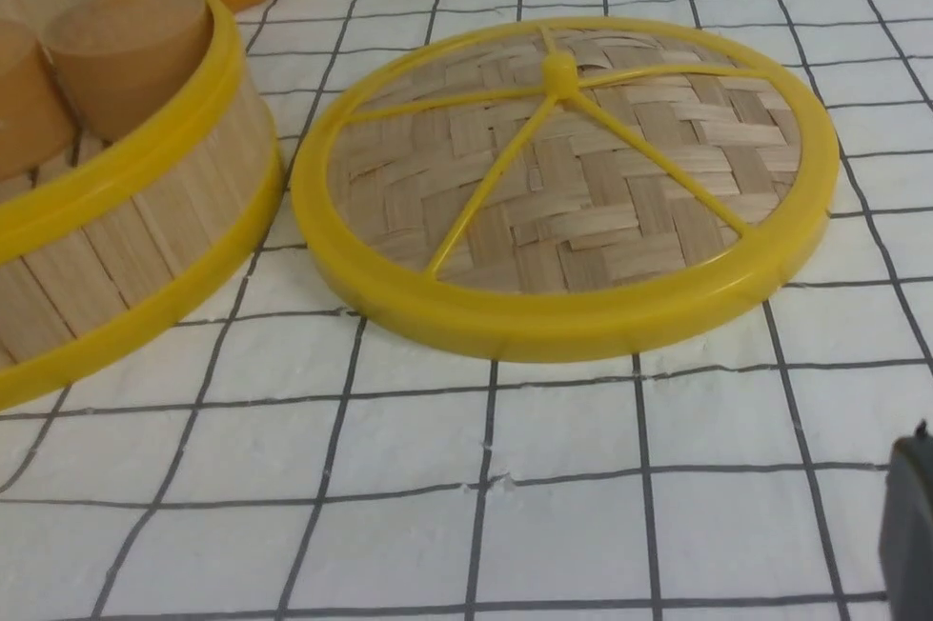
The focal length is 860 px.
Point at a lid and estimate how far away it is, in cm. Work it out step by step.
Position in the image: (567, 191)
Edge pixels: (293, 200), (837, 180)
Apparent span = sqrt((837 - 293)**2 + (200 - 180)**2) = 544 px
Physical span ~ 21.2 cm
Distance from the camera = focal length * physical span / apparent span = 860 * 21.2 / 544 = 33.5 cm
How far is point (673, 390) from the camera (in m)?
0.280
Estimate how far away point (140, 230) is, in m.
0.294
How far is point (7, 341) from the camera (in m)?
0.279
